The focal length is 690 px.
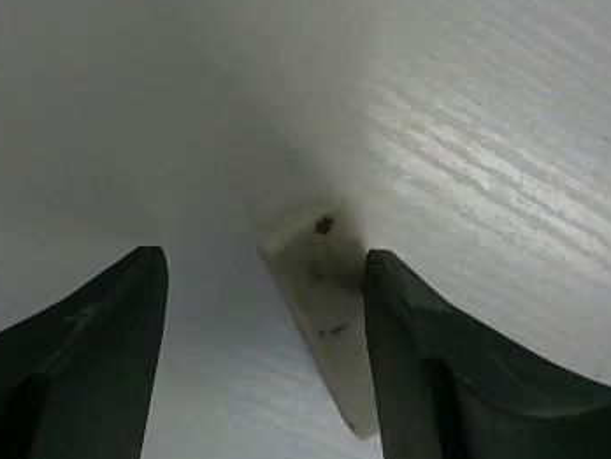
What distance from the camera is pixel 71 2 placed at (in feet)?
0.452

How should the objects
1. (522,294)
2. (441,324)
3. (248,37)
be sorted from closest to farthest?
1. (441,324)
2. (248,37)
3. (522,294)

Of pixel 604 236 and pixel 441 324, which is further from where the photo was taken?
pixel 604 236

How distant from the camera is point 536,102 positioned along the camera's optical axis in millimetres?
150

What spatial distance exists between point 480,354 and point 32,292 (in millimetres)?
110

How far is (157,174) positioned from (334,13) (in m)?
0.052

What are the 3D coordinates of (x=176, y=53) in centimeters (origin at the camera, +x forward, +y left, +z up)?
(14.2, 2.7, 3.7)

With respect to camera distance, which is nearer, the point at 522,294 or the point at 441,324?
the point at 441,324

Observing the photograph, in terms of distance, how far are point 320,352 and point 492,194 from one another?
0.053 meters

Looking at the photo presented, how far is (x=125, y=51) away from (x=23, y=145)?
0.031m

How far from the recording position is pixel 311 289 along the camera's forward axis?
15.4cm

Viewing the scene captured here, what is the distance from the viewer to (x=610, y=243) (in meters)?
0.162

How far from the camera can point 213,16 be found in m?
0.140

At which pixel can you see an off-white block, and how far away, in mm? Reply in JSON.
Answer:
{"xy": [320, 308], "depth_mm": 155}

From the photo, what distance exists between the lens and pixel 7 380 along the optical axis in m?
0.078

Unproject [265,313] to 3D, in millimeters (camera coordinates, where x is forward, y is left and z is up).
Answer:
(163, 9, -20)

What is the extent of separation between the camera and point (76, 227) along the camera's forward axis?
0.154 metres

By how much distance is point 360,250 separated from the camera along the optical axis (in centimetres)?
15.6
